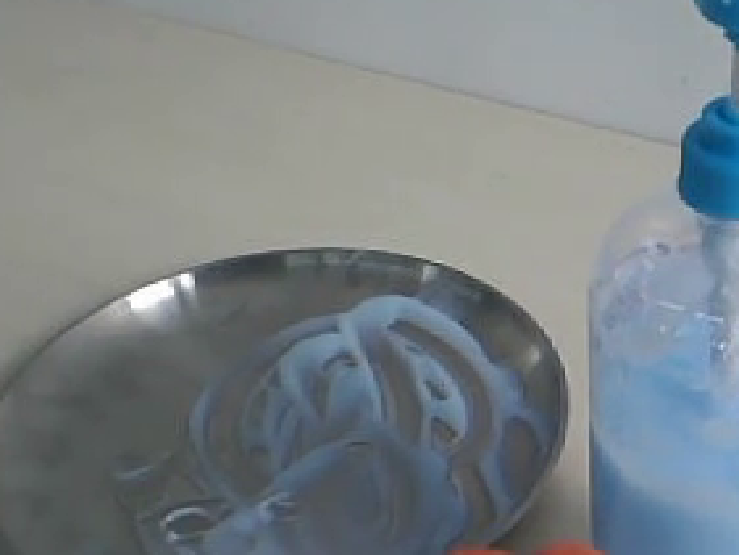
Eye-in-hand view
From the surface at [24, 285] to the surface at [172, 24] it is 34.5 cm.
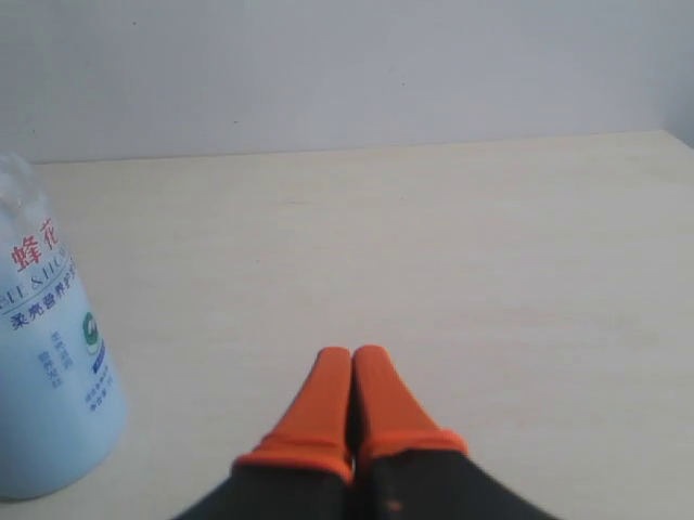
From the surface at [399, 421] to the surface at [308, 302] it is 34.7 cm.
